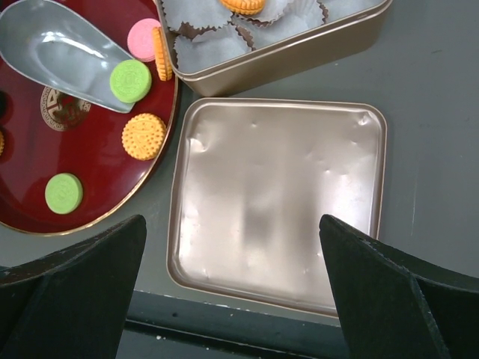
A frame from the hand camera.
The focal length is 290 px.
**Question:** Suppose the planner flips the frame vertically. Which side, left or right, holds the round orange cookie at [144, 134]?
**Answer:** left

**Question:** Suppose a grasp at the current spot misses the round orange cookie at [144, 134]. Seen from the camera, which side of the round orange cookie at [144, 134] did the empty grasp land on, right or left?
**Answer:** right

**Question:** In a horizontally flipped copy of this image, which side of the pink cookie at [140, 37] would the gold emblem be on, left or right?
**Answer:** right

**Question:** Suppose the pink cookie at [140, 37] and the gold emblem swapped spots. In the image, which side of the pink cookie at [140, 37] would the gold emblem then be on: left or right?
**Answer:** right

